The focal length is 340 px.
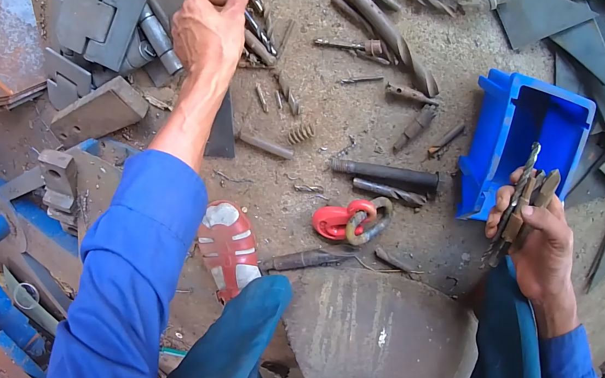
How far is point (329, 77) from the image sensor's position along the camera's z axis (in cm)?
40.8

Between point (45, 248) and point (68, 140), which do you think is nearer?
point (68, 140)

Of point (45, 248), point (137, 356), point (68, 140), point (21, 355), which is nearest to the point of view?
point (137, 356)

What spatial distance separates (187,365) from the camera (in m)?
0.33

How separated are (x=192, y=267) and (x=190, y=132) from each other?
39.0 cm

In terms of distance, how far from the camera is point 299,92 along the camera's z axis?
42.2 cm

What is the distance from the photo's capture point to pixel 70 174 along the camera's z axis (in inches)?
17.51

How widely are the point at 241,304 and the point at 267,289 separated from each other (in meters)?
0.04

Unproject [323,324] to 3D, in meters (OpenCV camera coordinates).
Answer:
(0.035, 0.193, 0.454)

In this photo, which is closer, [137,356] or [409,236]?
[137,356]

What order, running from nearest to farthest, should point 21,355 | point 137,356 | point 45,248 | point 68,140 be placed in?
1. point 137,356
2. point 21,355
3. point 68,140
4. point 45,248

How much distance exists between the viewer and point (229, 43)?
12.42 inches

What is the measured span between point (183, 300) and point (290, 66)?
1.736ft

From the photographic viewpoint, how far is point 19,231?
1.960 feet

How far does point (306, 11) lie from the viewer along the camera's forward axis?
0.37 m

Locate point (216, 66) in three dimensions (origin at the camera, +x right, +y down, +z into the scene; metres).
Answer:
(-0.083, -0.123, 0.312)

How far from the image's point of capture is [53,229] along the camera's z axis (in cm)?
60.5

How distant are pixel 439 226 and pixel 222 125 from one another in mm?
353

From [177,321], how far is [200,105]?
1.991 ft

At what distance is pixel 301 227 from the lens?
0.52m

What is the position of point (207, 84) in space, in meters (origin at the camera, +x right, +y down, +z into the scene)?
(-0.091, -0.103, 0.310)

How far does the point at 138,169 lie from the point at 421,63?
0.34 metres

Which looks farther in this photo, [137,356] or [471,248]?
[471,248]
